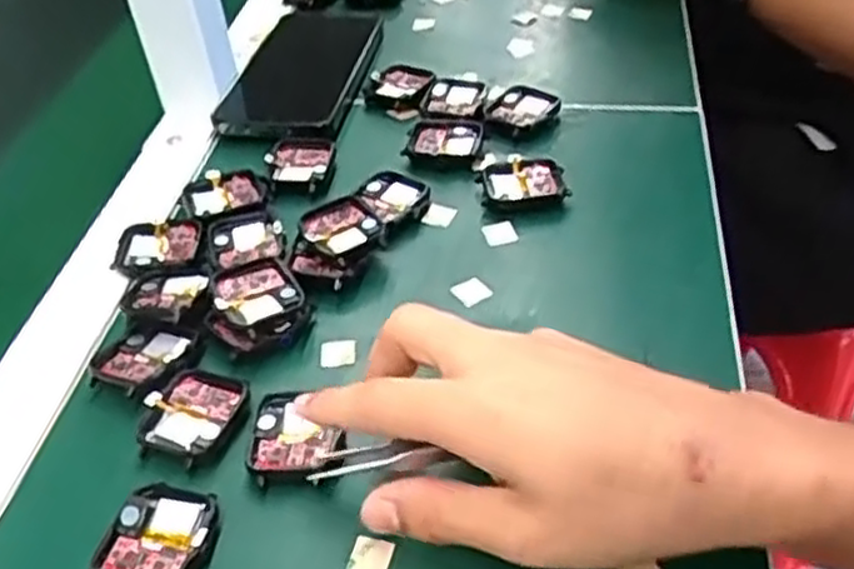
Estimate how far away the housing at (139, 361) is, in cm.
38.3
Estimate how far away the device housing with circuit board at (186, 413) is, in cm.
35.9
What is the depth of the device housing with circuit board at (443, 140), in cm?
50.3
